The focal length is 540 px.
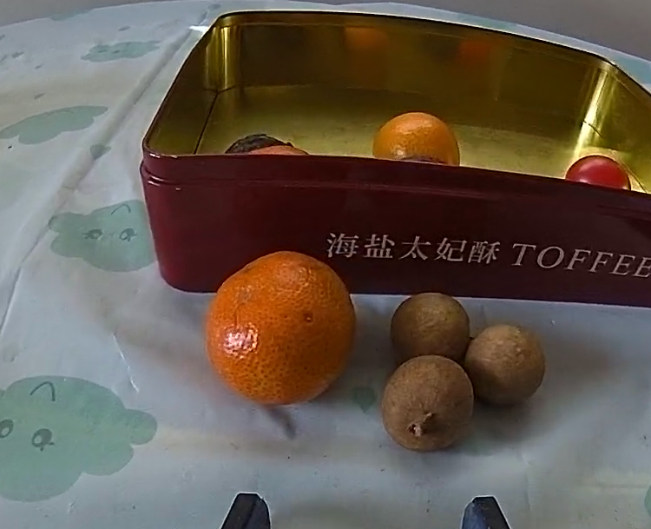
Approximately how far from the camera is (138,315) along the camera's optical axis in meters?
0.169

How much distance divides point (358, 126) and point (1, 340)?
0.198 m

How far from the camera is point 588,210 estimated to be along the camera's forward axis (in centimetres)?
15.9

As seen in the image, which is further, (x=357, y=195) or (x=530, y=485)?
(x=357, y=195)

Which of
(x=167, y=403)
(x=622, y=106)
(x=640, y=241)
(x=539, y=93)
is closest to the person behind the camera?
(x=167, y=403)

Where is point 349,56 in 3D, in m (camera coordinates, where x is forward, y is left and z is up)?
(0.300, -0.012, 0.124)

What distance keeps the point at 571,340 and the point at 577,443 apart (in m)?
0.043

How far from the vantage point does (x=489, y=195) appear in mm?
156

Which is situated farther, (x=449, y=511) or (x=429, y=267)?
(x=429, y=267)

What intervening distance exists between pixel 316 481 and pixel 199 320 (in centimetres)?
6.7

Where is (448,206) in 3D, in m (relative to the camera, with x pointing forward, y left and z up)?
(0.159, -0.037, 0.018)

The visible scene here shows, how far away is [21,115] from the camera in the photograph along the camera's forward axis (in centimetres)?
29.6

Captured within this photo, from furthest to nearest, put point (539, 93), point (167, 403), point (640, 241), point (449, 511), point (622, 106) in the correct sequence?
1. point (539, 93)
2. point (622, 106)
3. point (640, 241)
4. point (167, 403)
5. point (449, 511)

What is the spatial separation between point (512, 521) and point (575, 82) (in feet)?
0.922

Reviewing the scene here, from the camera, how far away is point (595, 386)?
156mm

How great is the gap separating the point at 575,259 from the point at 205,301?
12.8cm

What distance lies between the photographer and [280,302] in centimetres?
13.0

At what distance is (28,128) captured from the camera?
0.915 ft

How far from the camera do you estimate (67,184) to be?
0.755ft

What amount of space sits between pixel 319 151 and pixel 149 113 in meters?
0.108

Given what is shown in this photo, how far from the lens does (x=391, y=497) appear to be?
0.413ft

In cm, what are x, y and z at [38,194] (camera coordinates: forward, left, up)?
(22.5, 13.4, 3.8)

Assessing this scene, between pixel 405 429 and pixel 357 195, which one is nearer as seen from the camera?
pixel 405 429
